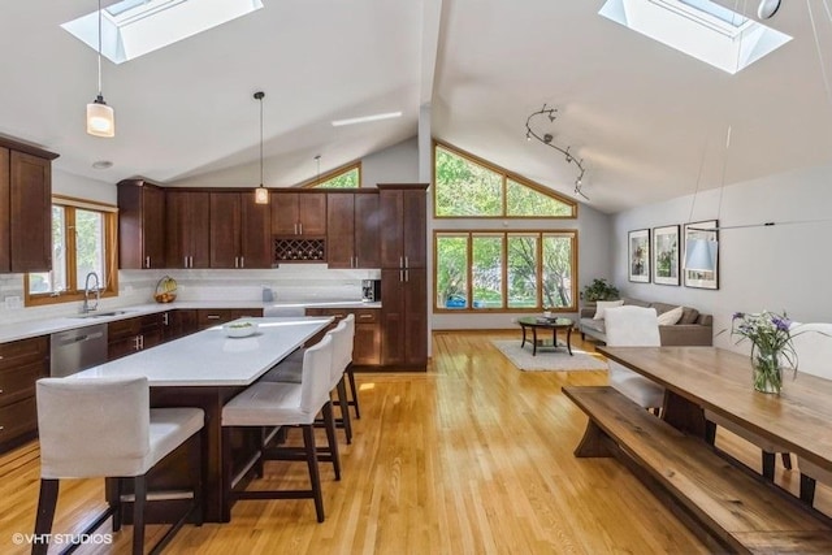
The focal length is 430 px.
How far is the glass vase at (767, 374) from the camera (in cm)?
209.4
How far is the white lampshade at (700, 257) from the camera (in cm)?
263.9
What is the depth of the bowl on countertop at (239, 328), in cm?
304.5
